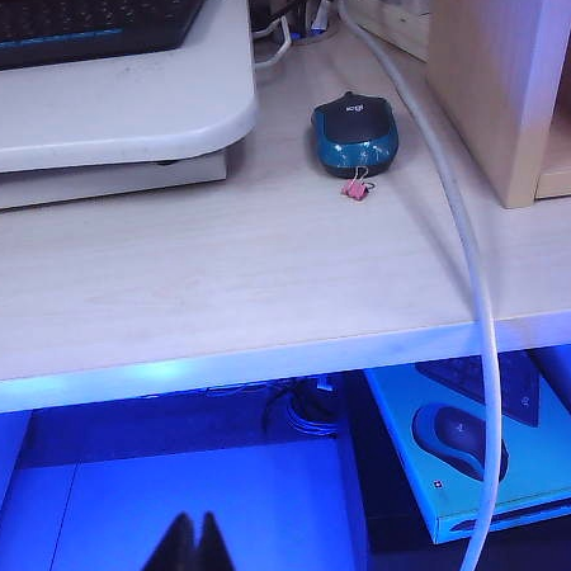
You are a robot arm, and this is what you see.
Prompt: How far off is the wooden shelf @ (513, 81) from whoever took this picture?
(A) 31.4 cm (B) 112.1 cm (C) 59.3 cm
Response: A

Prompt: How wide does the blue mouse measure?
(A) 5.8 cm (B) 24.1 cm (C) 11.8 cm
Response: A

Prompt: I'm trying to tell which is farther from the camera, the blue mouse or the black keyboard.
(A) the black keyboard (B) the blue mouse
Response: A

